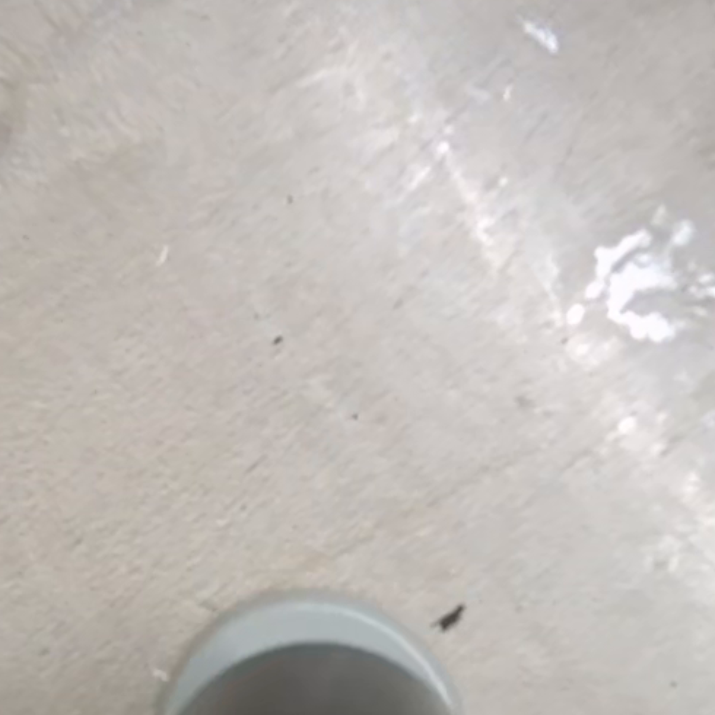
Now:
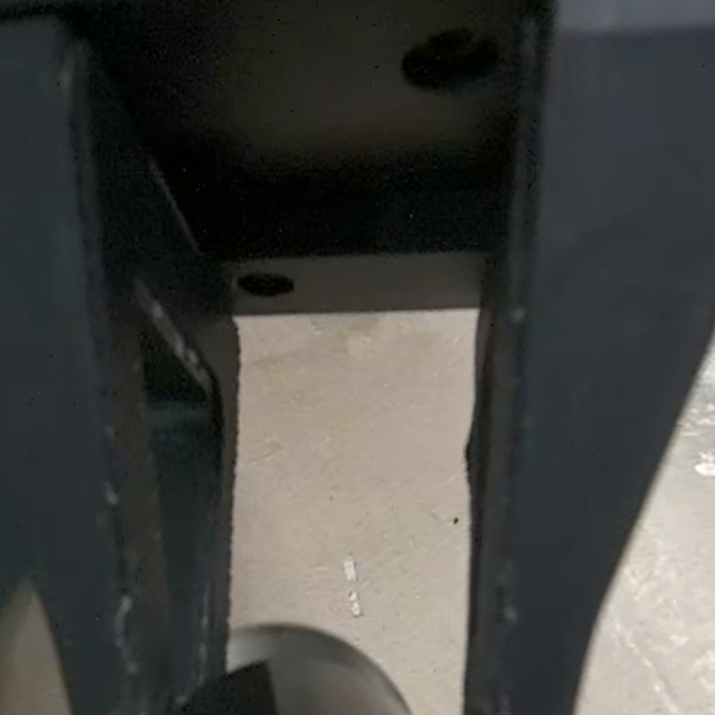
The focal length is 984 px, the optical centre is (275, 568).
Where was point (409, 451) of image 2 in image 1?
[127, 458]
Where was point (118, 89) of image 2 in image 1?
moved
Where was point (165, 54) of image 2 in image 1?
moved
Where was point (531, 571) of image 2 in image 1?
moved
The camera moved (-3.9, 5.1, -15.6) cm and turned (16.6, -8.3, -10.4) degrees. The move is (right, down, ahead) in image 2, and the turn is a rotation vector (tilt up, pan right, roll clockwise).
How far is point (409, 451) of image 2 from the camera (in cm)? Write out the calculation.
Same point in image 1: (127, 458)
Lens distortion: small, but non-square pixels can throw off triangulation
Estimated depth ≈ 27.5 cm
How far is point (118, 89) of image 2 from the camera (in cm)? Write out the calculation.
Same point in image 1: it moved, so can't triangulate
Estimated depth ≈ 8.8 cm
